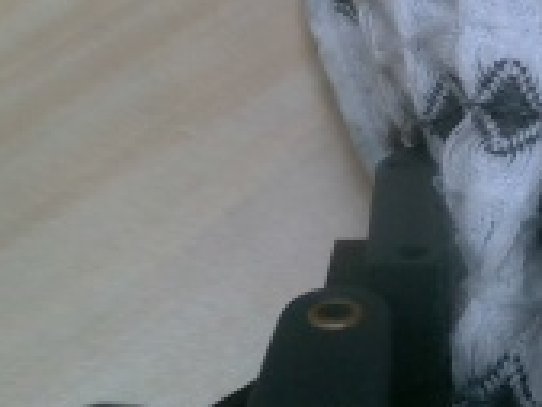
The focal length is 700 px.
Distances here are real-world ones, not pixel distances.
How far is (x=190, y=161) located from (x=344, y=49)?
35mm

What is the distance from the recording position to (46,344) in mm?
121

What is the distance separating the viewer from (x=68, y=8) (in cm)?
14.3

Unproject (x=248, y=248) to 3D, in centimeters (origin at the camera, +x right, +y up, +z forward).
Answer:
(-0.3, -0.8, 12.4)

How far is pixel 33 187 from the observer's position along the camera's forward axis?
0.130m

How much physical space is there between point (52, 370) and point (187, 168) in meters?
0.039

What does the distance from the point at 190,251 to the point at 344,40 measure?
4.5 cm

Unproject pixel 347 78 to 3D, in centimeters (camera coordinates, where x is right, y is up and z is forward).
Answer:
(1.3, 2.1, 11.4)

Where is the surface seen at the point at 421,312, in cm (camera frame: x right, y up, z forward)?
(1.7, -1.2, 7.5)

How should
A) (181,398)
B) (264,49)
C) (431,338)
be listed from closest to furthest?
(431,338) → (181,398) → (264,49)

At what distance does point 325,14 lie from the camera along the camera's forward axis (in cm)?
12.3

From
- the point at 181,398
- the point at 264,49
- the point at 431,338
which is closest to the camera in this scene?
the point at 431,338

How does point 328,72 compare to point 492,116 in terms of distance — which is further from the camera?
point 328,72

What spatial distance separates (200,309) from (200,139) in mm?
31

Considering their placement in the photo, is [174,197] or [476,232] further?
[174,197]

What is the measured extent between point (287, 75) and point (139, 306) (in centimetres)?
5.0

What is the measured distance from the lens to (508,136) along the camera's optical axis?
85 millimetres

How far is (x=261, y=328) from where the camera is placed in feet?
0.392

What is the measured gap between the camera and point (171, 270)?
124 millimetres

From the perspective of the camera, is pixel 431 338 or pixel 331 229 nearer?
pixel 431 338

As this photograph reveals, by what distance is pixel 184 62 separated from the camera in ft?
0.451

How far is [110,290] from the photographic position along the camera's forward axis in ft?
0.405
